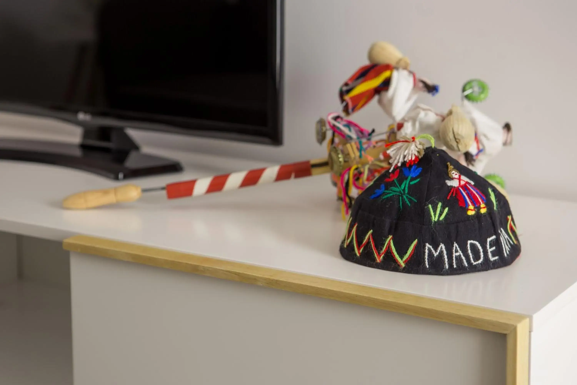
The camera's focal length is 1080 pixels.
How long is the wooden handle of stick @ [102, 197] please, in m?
0.093 meters.
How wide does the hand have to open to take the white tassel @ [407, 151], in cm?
2.9 centimeters.
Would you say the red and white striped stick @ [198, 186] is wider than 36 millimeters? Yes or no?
No.
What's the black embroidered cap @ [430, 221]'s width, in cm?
15.8 centimeters.
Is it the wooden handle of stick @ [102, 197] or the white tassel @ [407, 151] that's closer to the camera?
The white tassel.
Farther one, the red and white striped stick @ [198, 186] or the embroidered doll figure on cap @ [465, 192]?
The red and white striped stick.
